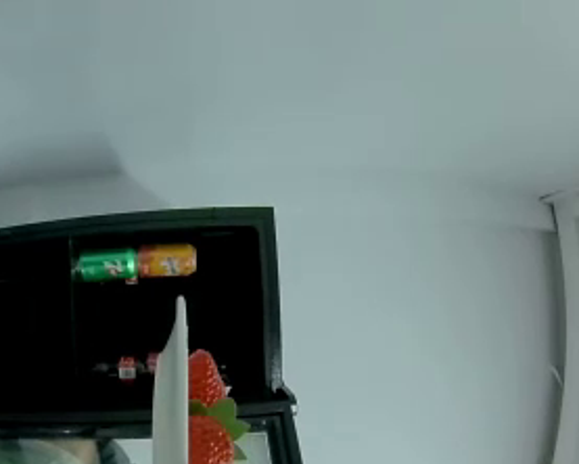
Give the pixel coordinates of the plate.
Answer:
[172,393]

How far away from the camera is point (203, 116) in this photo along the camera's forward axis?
0.834 m

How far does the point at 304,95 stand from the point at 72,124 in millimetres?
584

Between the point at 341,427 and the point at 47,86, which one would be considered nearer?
the point at 47,86

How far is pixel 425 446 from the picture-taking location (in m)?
1.107

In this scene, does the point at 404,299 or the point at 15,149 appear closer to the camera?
the point at 15,149

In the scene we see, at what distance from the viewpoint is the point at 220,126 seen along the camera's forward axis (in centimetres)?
89.0

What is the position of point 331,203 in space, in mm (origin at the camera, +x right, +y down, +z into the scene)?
(150, -102, 1229)

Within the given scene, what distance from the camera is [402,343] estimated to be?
46.67 inches

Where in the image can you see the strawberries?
(212,425)

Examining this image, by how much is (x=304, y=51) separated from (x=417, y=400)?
118.3cm

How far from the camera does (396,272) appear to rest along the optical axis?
1252 millimetres

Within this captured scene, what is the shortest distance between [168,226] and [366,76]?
59.7cm

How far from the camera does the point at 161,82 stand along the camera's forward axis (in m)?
0.687

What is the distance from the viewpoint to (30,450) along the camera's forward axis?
1.473 feet

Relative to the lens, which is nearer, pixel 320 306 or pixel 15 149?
pixel 15 149

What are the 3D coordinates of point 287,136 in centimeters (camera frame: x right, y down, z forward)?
(0.1, -28.3, 100.3)

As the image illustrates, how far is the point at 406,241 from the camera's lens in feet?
4.276

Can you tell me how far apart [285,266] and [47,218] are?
2.742 feet
